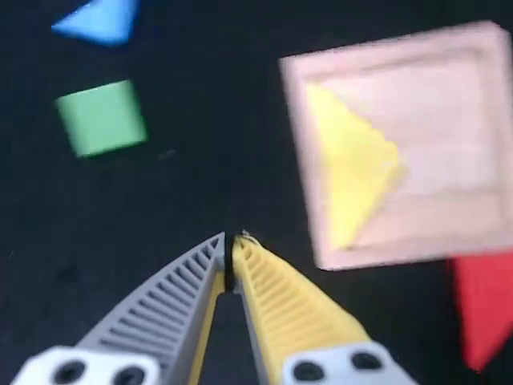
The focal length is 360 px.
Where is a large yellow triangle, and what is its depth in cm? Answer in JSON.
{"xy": [361, 162], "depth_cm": 20.8}
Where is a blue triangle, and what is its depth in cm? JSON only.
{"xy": [102, 22], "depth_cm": 20.3}
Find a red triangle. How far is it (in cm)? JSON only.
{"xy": [483, 277], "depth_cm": 21.7}
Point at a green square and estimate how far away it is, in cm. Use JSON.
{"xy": [102, 119], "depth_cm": 20.6}
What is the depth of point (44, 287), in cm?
22.0
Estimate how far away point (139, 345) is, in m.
0.078
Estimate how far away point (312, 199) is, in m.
0.211
